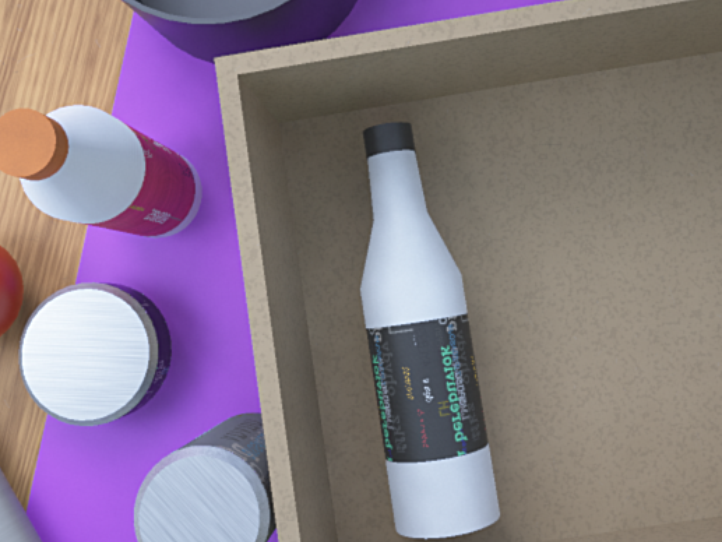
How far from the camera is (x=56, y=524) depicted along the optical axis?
53.3 cm

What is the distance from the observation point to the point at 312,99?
0.479 metres

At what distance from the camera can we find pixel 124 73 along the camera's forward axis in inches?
21.18

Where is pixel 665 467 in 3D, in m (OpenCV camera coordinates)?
(0.184, 0.118, 0.500)

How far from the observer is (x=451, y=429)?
1.488ft

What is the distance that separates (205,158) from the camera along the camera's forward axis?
53.2cm

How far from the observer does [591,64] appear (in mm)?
491

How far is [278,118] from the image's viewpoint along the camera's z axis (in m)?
0.512

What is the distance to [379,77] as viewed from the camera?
0.452 metres

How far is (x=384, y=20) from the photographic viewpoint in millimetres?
525

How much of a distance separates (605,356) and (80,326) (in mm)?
318

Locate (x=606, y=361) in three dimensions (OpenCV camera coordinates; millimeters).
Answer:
(151, 55, 504)

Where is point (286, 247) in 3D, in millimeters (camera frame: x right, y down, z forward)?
(-43, -14, 484)
